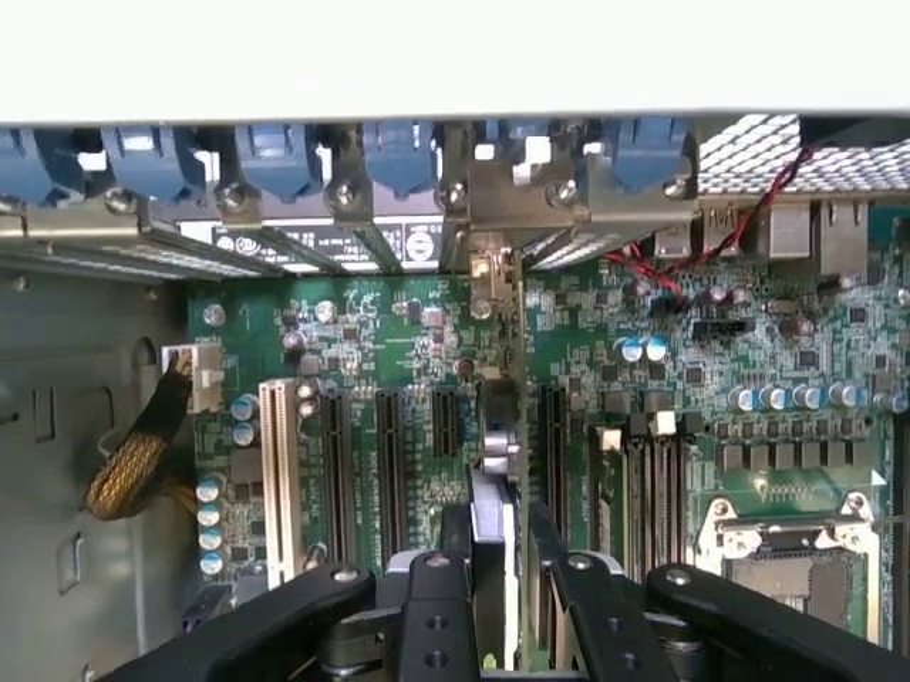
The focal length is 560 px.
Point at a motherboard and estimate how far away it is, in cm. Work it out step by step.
Location: (705, 425)
Opposite edges: (194, 426), (893, 426)
Apparent size = 893 - 194 = 699 px
True size ≈ 27.4 cm
Depth = focal length * true size / apparent size = 560 * 27.4 / 699 = 22.0 cm
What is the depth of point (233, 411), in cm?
20.6
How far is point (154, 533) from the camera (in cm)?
19.2
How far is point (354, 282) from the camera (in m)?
0.211
